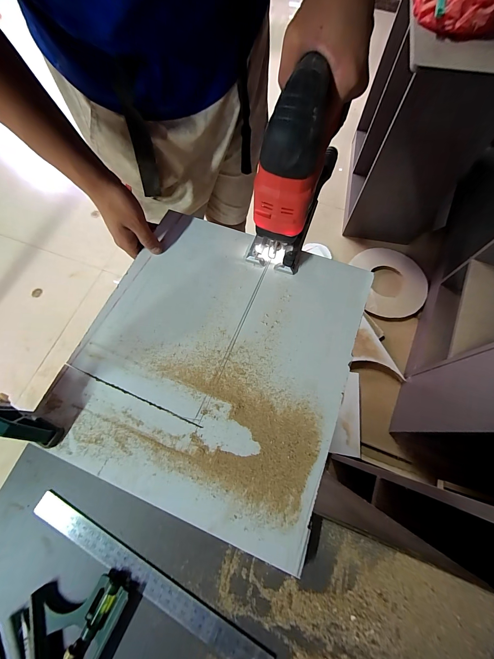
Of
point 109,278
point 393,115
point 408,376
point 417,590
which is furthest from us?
point 109,278

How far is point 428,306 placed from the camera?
1.15 m

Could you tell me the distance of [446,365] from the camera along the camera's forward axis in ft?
2.80

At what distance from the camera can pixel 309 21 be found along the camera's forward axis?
24.2 centimetres

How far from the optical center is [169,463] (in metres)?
0.32

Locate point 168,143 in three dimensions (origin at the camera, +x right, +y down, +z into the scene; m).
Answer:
(-0.129, -0.308, 0.439)

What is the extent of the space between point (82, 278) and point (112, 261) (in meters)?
0.17

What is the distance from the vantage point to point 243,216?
2.459 feet

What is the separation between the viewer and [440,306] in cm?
106.4

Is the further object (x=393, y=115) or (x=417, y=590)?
(x=393, y=115)

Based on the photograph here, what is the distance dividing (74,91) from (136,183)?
0.14 metres

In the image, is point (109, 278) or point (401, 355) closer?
point (401, 355)

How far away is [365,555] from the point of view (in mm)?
294

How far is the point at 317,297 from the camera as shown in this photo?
0.39 meters

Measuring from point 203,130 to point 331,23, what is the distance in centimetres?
25.6

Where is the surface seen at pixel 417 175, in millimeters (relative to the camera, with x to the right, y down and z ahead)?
(624, -564, 973)

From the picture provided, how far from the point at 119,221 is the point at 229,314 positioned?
0.21 m

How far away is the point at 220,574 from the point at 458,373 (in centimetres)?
83.9

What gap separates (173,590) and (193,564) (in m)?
0.03

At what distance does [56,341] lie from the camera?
1189mm

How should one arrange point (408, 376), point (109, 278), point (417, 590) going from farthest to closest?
point (109, 278)
point (408, 376)
point (417, 590)

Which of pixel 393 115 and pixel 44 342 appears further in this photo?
pixel 44 342

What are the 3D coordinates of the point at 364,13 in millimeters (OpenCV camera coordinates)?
(108, -291, 244)
